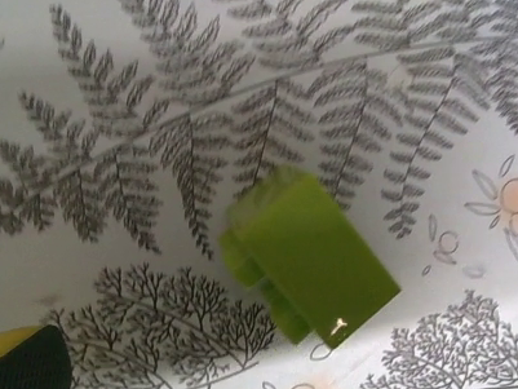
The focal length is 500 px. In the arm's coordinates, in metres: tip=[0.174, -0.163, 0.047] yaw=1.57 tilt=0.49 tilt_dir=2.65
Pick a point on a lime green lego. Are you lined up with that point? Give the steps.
Lime green lego: pixel (290, 243)
Where the gripper would land: (304, 337)
Offset right in the image ≈ -0.002 m
Offset up in the image ≈ 0.019 m
Image right, in the arm's axes = (cos(yaw), sin(yaw)) = (cos(1.57), sin(1.57)) = (0.001, 1.000)
Image up, in the arm's axes = (-sin(yaw), cos(yaw)) = (-1.000, 0.001)
Move = offset right × image right + offset up × image up = -0.002 × (0.001, 1.000) + 0.019 × (-1.000, 0.001) = (-0.019, -0.002) m
Target = tip + move = (0.174, -0.163) + (-0.019, -0.002) = (0.155, -0.165) m
Length of the move = √((-0.019)² + (-0.002)²) = 0.019 m
Lined up (within 0.02 m)? 0.019 < 0.02, so yes
